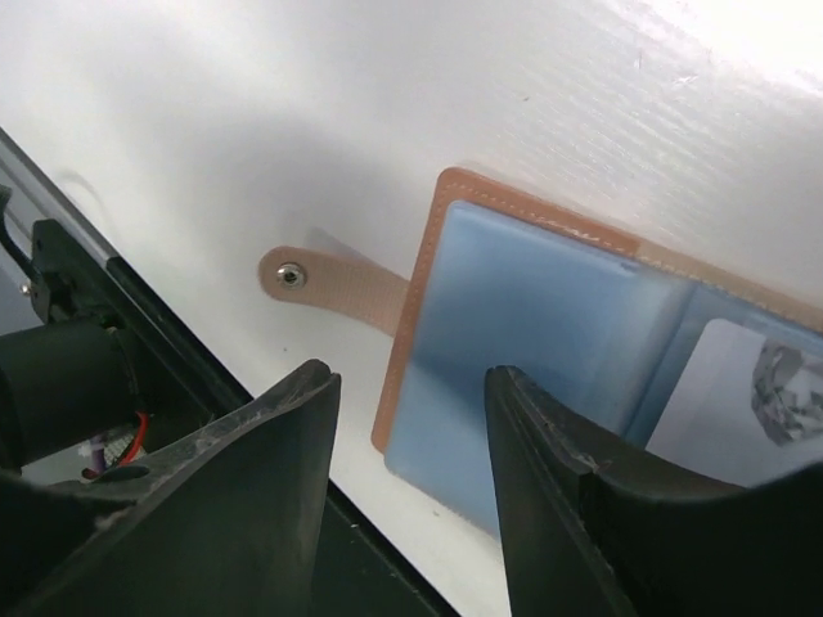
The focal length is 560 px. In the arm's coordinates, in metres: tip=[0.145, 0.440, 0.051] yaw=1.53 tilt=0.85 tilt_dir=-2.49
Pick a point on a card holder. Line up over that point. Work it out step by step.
Card holder: pixel (545, 295)
Spot straight below the gripper: (457, 349)
Gap right in the picture ≈ 0.025 m
Gap up in the picture ≈ 0.020 m
Picture right, in the arm's axes = (cos(yaw), sin(yaw)) = (cos(1.53), sin(1.53)) = (0.041, 0.999)
Picture up, in the arm's axes = (-sin(yaw), cos(yaw)) = (-0.999, 0.041)
Move = gap right × picture right + gap up × picture up = 0.025 × (0.041, 0.999) + 0.020 × (-0.999, 0.041) = (-0.019, 0.026) m
New position = tip + move = (0.145, 0.440) + (-0.019, 0.026) = (0.126, 0.466) m
Length of the move = √((-0.019)² + 0.026²) = 0.032 m
Lined up to begin with (within 0.02 m)? 0.032 ≥ 0.02, so no
